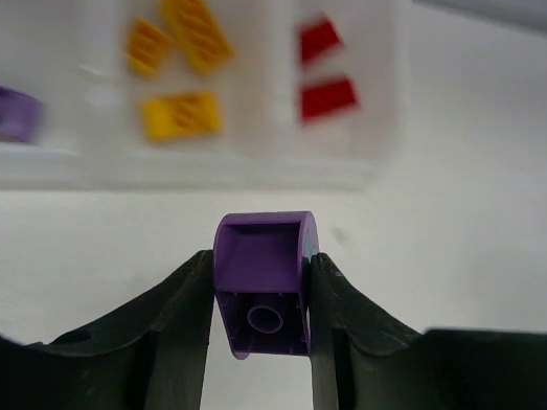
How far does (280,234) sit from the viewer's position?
146mm

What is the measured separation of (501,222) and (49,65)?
0.504 metres

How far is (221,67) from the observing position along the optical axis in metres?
0.343

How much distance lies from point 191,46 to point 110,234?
16.1 cm

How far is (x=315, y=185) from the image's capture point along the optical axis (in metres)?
0.391

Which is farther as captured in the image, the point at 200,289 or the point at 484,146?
the point at 484,146

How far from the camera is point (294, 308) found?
14.1 cm

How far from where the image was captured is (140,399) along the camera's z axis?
6.8 centimetres

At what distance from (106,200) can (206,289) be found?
21.7 centimetres

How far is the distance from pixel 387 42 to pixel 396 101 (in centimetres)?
5.4

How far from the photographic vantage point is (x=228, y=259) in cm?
14.2

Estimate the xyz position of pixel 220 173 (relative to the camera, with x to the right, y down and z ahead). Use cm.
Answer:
(-4.1, -2.5, 32.0)

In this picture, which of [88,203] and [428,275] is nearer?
[88,203]

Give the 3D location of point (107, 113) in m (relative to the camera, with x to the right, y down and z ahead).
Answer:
(-0.111, -0.061, 0.273)

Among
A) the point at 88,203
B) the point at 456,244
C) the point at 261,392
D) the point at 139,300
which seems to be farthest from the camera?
the point at 456,244

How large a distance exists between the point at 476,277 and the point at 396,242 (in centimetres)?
12.8

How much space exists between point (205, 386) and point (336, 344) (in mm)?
301

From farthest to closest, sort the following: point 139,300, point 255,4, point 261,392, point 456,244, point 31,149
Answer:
1. point 456,244
2. point 261,392
3. point 255,4
4. point 31,149
5. point 139,300

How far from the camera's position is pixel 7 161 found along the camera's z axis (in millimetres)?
255

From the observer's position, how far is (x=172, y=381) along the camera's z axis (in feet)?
0.287

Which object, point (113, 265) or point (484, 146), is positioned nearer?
point (113, 265)

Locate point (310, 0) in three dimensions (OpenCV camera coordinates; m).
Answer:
(0.033, -0.186, 0.375)

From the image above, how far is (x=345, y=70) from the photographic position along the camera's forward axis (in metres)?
0.400
